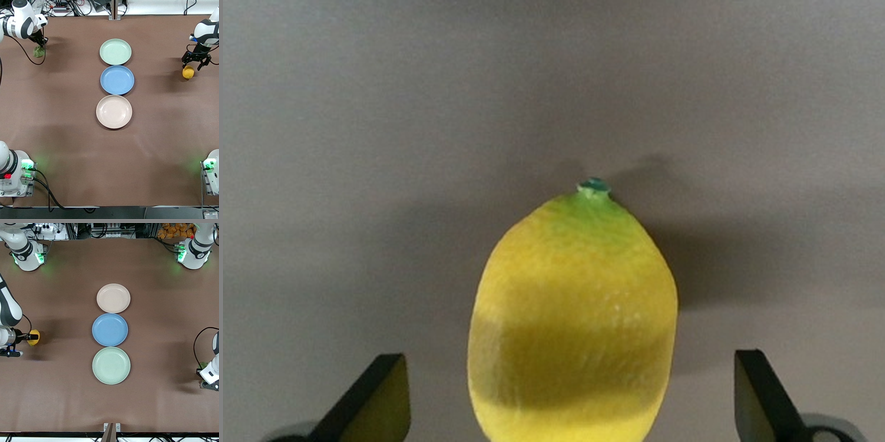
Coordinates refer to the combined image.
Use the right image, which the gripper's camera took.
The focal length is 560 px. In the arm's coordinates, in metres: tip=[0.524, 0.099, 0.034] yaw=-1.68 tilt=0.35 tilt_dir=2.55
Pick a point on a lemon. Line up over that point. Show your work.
Lemon: at (573, 344)
Spot straight below the gripper: (573, 360)
Gap right in the picture ≈ 0.005 m
Gap up in the picture ≈ 0.022 m
Picture right, in the arm's axes = (cos(yaw), sin(yaw)) = (cos(-1.68), sin(-1.68)) = (-0.109, -0.994)
Picture up, in the arm's axes = (-sin(yaw), cos(yaw)) = (0.994, -0.109)
Move = gap right × picture right + gap up × picture up = 0.005 × (-0.109, -0.994) + 0.022 × (0.994, -0.109) = (0.021, -0.007) m
Target = tip + move = (0.524, 0.099) + (0.021, -0.007) = (0.545, 0.092) m
Length of the move = √(0.021² + (-0.007)²) = 0.022 m
Already lined up (within 0.02 m)? 0.022 ≥ 0.02, so no
